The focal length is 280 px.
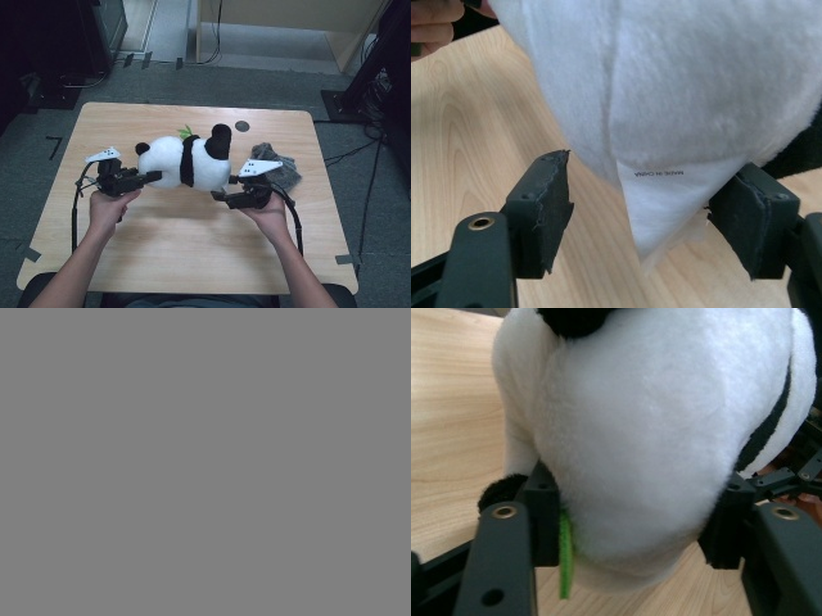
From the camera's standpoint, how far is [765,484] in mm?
207

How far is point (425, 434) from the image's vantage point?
8.36 inches

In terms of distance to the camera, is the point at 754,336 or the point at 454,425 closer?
the point at 754,336

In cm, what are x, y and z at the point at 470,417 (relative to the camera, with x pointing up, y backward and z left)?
(4.1, -25.0, 13.6)

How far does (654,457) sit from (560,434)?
26mm

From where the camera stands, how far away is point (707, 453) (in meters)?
0.073

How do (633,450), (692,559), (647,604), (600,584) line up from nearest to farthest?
(633,450) → (600,584) → (647,604) → (692,559)

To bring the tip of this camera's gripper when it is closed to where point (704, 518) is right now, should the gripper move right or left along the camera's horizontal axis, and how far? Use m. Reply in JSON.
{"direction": "right", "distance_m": 0.024}

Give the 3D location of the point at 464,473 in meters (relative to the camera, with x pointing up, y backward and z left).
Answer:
(-0.010, -0.209, 0.119)

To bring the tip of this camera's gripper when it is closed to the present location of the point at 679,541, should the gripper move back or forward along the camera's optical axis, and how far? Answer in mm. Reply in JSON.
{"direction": "back", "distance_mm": 29}

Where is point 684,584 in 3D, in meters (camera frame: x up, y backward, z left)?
(-0.115, -0.265, -0.063)

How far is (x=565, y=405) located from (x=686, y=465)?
35 mm

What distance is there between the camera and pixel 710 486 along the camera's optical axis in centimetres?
7.7

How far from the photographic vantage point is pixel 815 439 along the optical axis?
0.248 m

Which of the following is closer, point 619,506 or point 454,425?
point 619,506

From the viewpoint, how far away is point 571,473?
78 millimetres

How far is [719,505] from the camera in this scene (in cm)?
8.1

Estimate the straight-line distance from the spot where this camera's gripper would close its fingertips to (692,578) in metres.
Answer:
0.208

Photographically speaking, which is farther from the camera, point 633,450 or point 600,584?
point 600,584

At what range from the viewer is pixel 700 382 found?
6.9 centimetres

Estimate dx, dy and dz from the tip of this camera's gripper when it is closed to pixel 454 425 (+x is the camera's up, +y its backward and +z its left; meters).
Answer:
(0.040, -0.120, 0.144)

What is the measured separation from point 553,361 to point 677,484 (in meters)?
0.047

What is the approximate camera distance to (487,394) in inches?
11.19

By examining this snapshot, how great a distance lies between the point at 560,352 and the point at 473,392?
24.5 cm

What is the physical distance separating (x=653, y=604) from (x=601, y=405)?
0.691 feet

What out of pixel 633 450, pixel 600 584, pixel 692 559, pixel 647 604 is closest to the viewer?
pixel 633 450

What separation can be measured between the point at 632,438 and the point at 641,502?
18 mm
